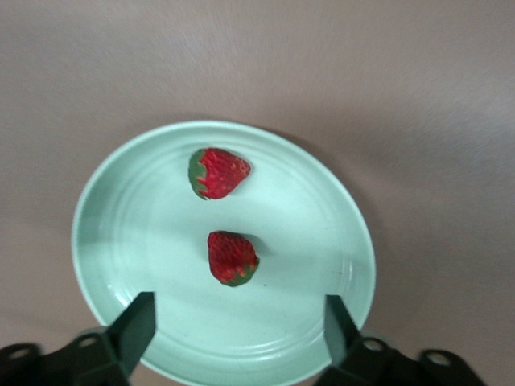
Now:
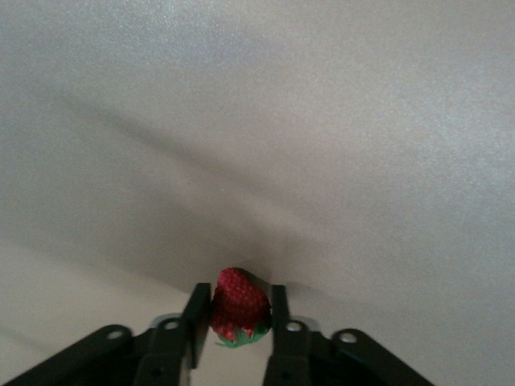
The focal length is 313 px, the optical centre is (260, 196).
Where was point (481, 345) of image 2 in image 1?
out of view
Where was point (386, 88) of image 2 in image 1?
out of view
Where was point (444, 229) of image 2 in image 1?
out of view
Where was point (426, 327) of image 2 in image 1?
out of view
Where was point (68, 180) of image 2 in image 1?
[488, 366]
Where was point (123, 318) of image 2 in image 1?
out of view
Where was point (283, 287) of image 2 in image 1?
on the gripper
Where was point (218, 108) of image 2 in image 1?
out of view
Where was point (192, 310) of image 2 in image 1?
on the gripper
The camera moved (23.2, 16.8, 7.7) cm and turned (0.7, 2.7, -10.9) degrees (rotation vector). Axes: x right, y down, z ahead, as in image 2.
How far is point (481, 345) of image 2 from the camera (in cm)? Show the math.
In image 1: out of view, so can't triangulate
Depth by eye: about 16.0 cm
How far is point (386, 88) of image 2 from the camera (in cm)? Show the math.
In image 1: out of view, so can't triangulate
Depth by eye: about 13.1 cm
